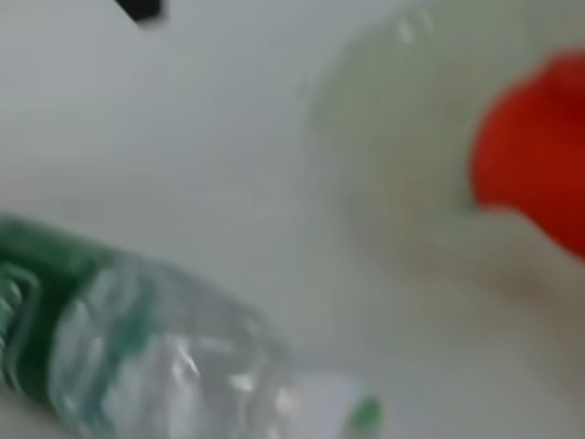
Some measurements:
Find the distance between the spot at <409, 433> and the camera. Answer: 42.3 cm, roughly.
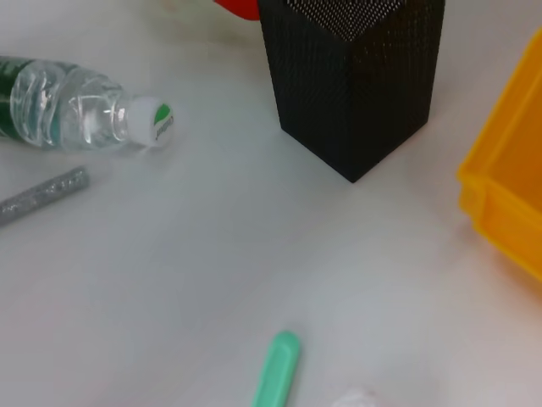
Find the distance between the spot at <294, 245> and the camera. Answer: 30.6 cm, roughly.
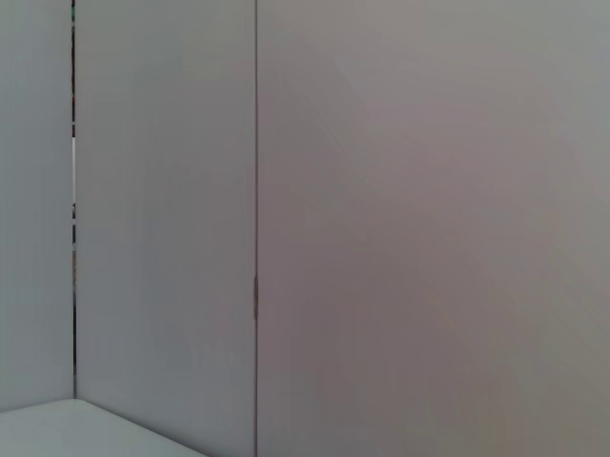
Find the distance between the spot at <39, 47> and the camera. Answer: 84.1 cm, roughly.
